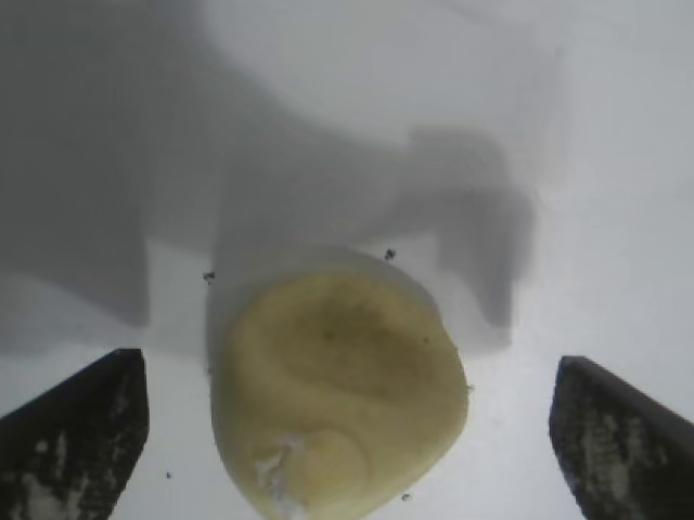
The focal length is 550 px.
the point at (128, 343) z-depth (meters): 0.16
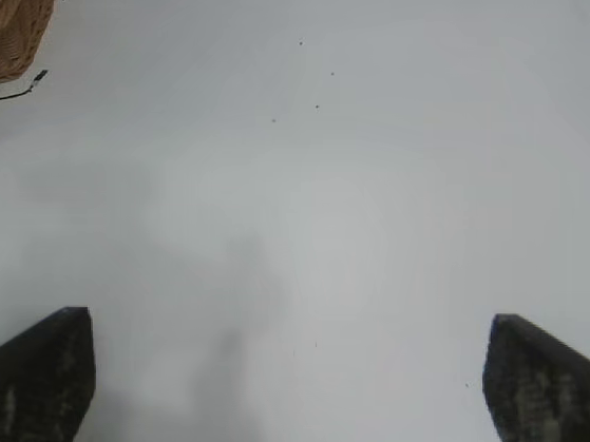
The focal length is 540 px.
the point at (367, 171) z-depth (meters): 0.40
